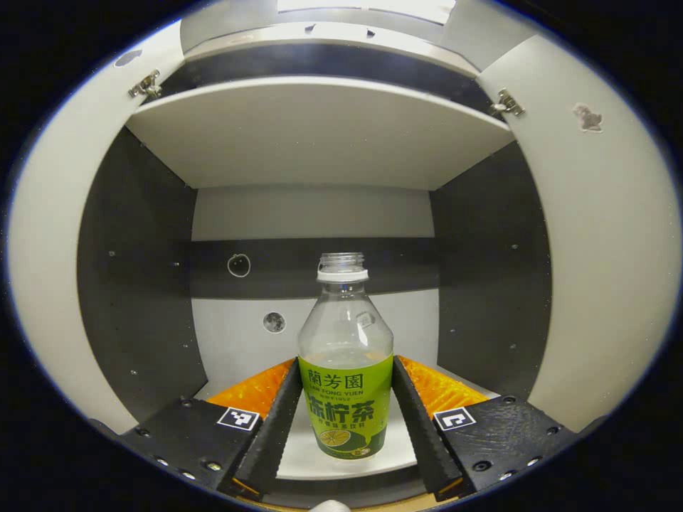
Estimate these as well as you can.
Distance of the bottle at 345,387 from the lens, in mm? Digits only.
104
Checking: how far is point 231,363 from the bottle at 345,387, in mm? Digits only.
320
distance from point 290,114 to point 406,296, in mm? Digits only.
377
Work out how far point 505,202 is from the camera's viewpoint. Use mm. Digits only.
257
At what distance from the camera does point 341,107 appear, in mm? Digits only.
204
